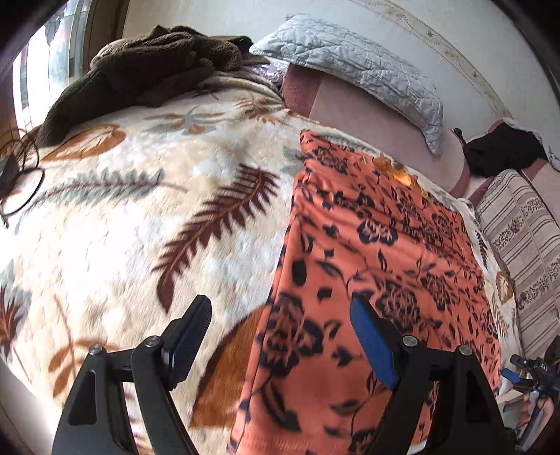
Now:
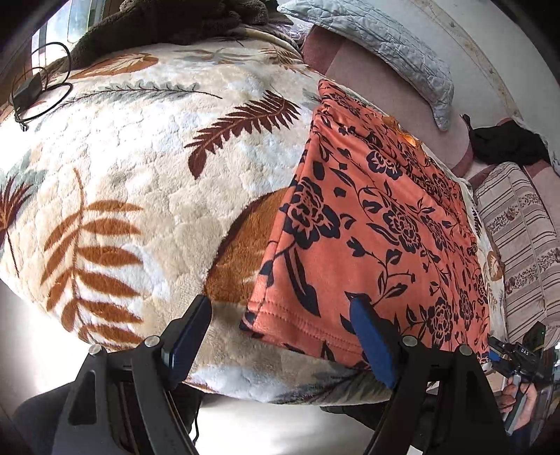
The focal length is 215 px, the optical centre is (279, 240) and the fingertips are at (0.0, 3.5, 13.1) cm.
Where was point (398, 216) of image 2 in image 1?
[394, 295]
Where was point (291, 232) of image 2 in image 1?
[267, 366]
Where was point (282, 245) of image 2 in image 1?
[258, 382]
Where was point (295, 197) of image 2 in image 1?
[271, 323]
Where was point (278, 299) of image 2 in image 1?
[256, 434]
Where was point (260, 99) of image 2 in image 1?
[231, 181]
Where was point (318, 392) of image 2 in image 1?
out of view
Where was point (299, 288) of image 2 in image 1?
[278, 416]
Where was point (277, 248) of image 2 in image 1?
[253, 386]
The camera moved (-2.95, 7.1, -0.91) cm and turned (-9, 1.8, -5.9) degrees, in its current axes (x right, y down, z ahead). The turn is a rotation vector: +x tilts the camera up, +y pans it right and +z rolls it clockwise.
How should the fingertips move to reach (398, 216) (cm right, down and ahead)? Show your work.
In image 1: (394, 295)
Lens distortion: too large to triangulate
Depth by eye ~ 23.6 cm
Right of the camera ~ 14.8 cm
Down from the camera ~ -3.0 cm
From the fingertips = (right, down, depth) - fingertips = (14.8, -3.0, 23.6) - (0.0, 3.5, 13.1) = (14.8, -6.5, 10.5) cm
Between the fingers? no
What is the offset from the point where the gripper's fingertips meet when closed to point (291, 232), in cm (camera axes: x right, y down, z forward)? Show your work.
In image 1: (267, 366)
Lens distortion: too large to triangulate
Depth by eye ~ 15.3 cm
Right of the camera = (x - centre x) * depth / focal length = (291 - 279) * 15.3 / 215 = 0.9 cm
Down from the camera = (y - centre y) * depth / focal length = (232 - 240) * 15.3 / 215 = -0.6 cm
From the fingertips = (right, down, depth) - fingertips = (0.9, -0.6, 15.3) - (0.0, 3.5, 13.1) = (0.9, -4.1, 2.2) cm
Between the fingers? no
